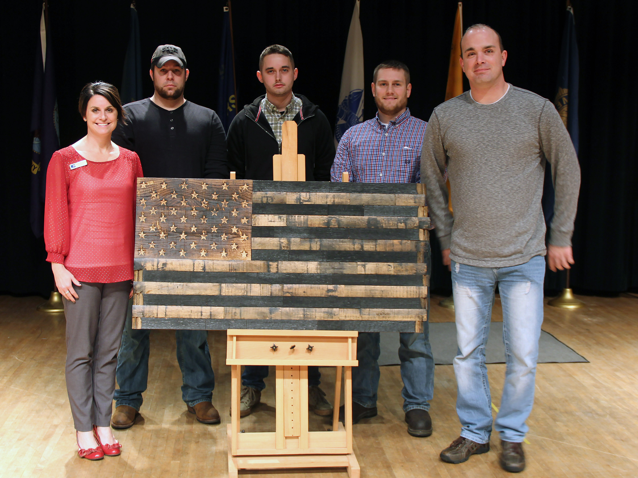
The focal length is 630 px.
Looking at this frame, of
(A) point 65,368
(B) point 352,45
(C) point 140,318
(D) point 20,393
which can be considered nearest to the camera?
(C) point 140,318

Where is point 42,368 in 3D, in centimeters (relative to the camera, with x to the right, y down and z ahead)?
(-157, 73, 353)

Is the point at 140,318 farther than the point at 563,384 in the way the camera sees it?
No

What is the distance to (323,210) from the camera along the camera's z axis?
219 cm

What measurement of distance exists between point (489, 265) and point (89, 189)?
1.51 m

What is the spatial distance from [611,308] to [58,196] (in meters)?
4.47

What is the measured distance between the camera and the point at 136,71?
4767mm

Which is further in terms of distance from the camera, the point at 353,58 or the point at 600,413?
the point at 353,58

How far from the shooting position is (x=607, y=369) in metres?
3.62

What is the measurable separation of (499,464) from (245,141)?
1771mm

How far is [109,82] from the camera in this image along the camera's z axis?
5121 mm

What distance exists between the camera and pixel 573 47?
513 centimetres

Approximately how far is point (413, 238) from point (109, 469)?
4.72ft

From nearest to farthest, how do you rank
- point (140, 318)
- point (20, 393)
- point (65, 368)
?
point (140, 318)
point (65, 368)
point (20, 393)

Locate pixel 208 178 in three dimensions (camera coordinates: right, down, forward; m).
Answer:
(-0.49, -0.27, 2.76)

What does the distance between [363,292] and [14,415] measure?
5.93ft

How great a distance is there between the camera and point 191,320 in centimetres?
212

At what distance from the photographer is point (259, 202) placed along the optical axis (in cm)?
218

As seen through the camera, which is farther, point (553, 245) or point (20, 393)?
point (20, 393)

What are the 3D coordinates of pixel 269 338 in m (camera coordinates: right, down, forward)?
(-0.18, 0.35, 2.20)

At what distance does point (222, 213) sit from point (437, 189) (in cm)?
87

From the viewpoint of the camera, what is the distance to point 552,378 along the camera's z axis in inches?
136

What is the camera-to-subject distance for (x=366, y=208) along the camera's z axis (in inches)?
86.5
